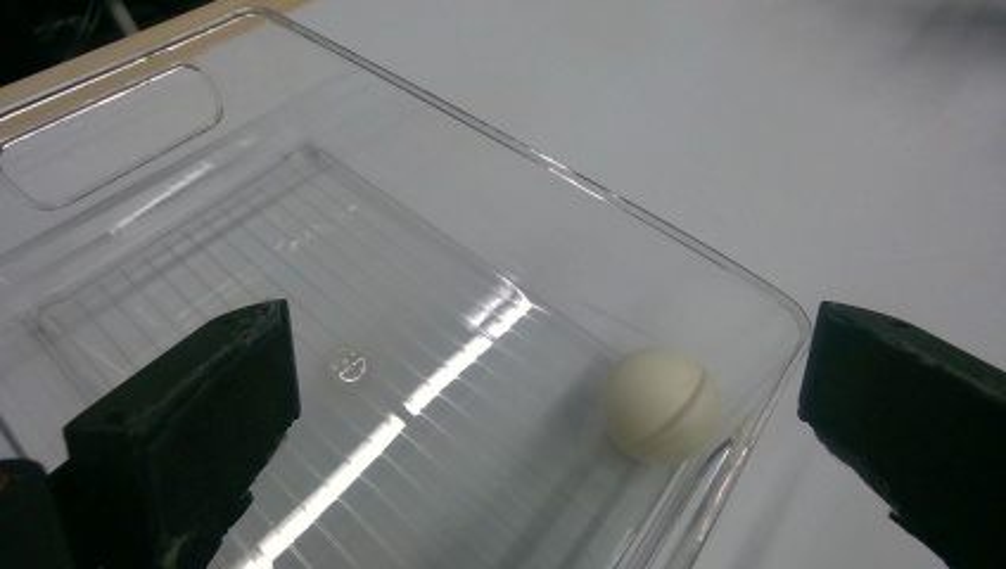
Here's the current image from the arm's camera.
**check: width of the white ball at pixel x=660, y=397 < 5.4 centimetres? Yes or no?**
Yes

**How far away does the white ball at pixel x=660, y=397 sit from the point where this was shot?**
16.7 centimetres

